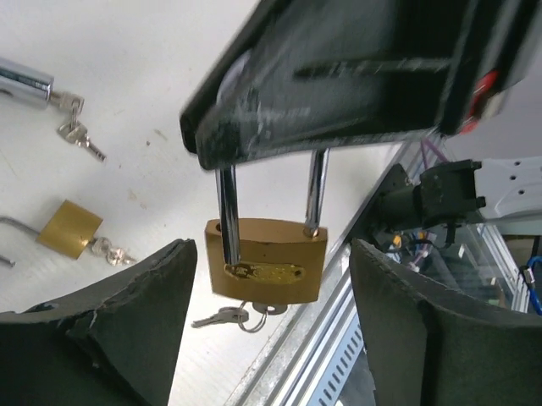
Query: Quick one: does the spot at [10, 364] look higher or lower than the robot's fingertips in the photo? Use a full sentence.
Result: The spot at [10, 364] is lower in the photo.
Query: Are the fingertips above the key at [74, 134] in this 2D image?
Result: No.
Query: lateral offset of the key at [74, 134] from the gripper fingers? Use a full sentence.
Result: The off-center distance of the key at [74, 134] from the gripper centerline is 6.5 inches left.
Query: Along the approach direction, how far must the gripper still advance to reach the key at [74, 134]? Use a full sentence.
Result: The forward offset of the key at [74, 134] from the gripper's fingertips along the approach axis is 5.3 inches.
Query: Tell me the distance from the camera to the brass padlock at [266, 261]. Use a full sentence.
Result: From where the picture was taken, the brass padlock at [266, 261] is about 5.7 inches away.
